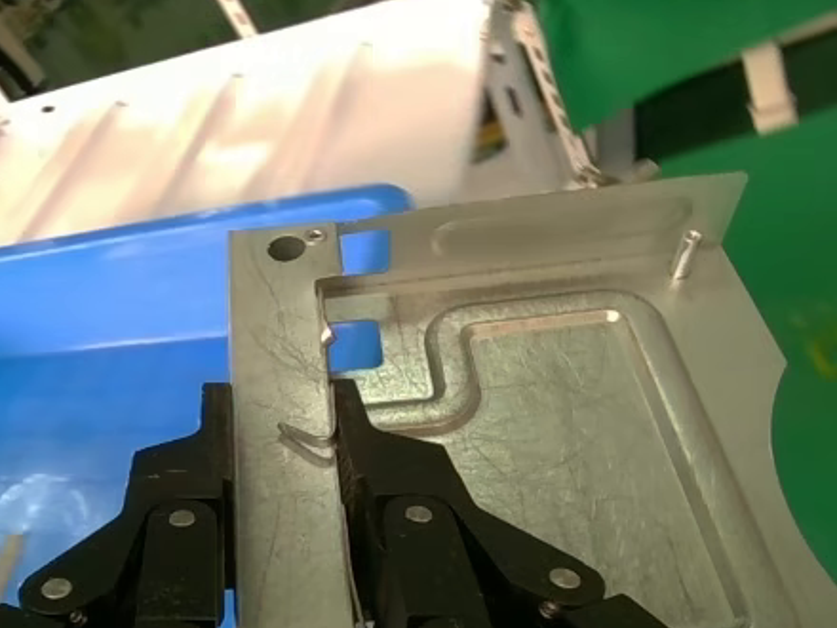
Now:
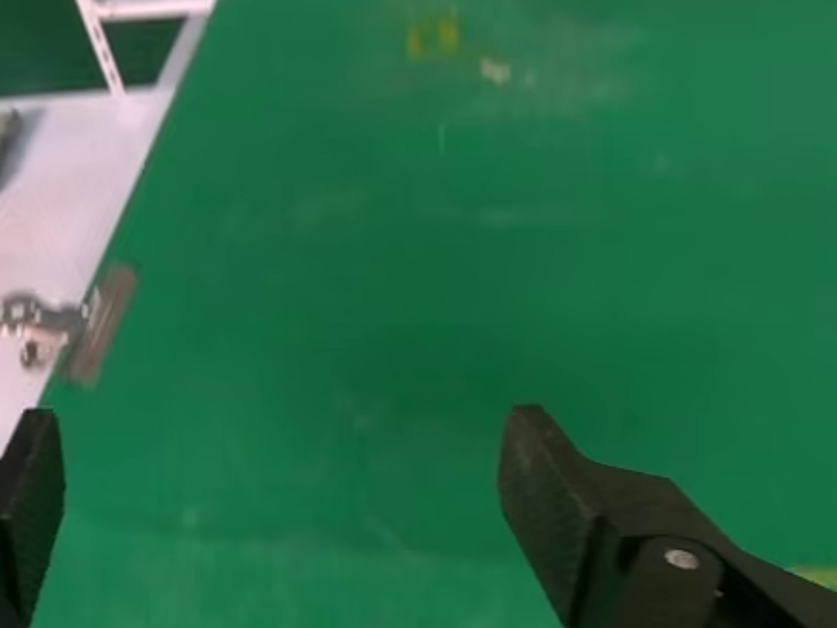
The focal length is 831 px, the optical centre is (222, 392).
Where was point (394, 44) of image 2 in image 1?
[799, 361]
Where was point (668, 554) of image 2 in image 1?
on the gripper
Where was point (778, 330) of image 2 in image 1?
out of view
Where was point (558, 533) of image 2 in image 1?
on the gripper
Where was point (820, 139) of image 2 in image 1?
out of view
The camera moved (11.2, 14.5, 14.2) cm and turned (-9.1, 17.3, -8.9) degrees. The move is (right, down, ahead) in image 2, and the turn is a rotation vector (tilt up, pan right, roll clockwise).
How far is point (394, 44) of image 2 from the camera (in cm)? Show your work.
Match in image 1: (799, 361)
Lens distortion: small
Corrected for the turn = (799, 361) rotated by (9.1, -17.3, 8.9) degrees = (495, 301)
Disparity in y = 301 - 44 = 257 px
Pixels from centre = 301 - 392 = -91 px
Depth = (focal length × move down - pixels from centre × move ahead) / disparity = (831 × 14.5 - (-91) × 14.2) / 257 = (12049.5 - (-1292.2)) / 257 = 13341.7 / 257 = 51.9 cm
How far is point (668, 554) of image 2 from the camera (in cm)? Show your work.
Match in image 1: it moves with the camera, so can't triangulate
Depth ≈ 11.0 cm
